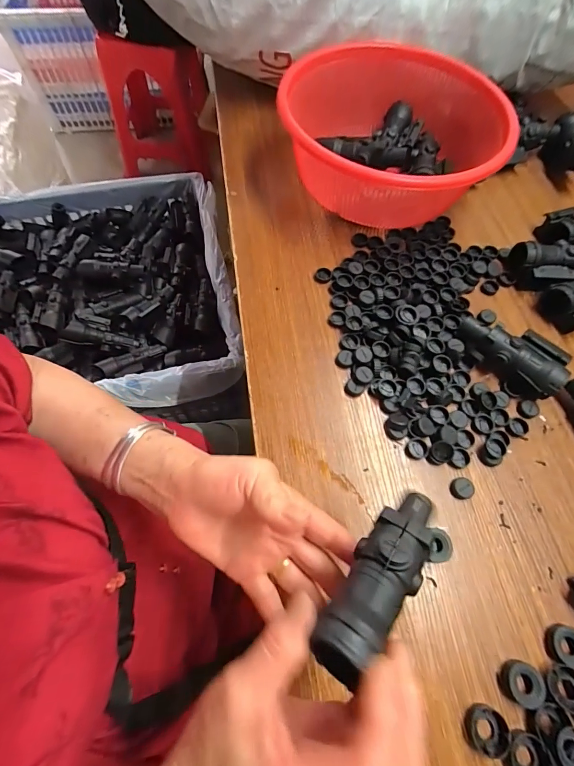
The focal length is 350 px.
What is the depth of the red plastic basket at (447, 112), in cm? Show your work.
Opposite edges: (280, 119), (518, 119)
Physical size: about 34.3 cm
Size in pixels = 518 - 280 = 238 px
Depth = focal length * physical size / size in pixels = 350 * 34.3 / 238 = 50.4 cm
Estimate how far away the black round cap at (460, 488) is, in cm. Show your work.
Opposite edges: (449, 488), (475, 489)
Physical size: about 2.7 cm
Size in pixels = sqrt((475 - 449)^2 + (489 - 488)^2) = 26 px
Depth = focal length * physical size / size in pixels = 350 * 2.7 / 26 = 36.3 cm
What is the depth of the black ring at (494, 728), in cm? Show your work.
Opposite edges: (486, 704), (486, 757)
Physical size: about 4.1 cm
Size in pixels = 757 - 704 = 53 px
Depth = focal length * physical size / size in pixels = 350 * 4.1 / 53 = 27.1 cm
